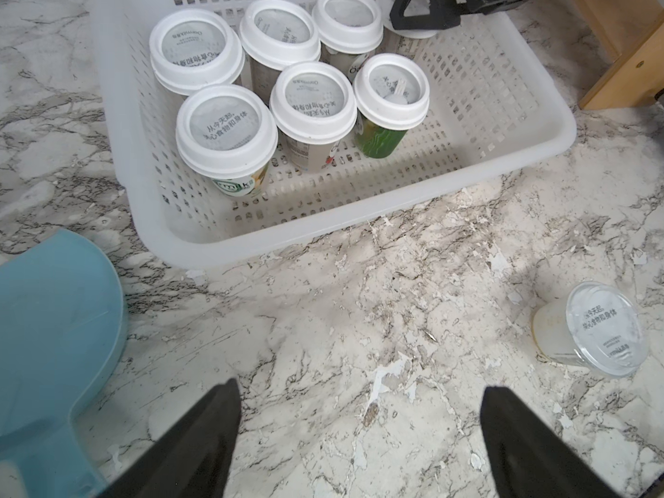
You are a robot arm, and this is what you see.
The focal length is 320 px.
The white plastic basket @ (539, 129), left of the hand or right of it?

Right.

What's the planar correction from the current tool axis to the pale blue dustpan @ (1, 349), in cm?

Left 25 cm, then down 9 cm.

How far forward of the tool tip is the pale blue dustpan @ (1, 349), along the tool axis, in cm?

10 cm.

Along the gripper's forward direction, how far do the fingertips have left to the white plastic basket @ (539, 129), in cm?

22 cm.

